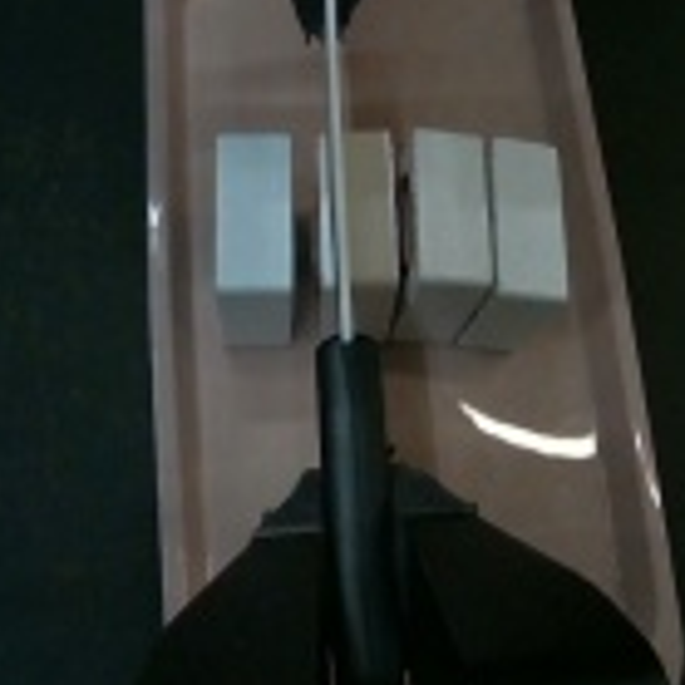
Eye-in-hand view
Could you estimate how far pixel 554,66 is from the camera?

25.3 centimeters

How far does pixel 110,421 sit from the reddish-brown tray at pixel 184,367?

2.5 centimeters

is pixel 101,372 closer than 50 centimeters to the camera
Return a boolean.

true

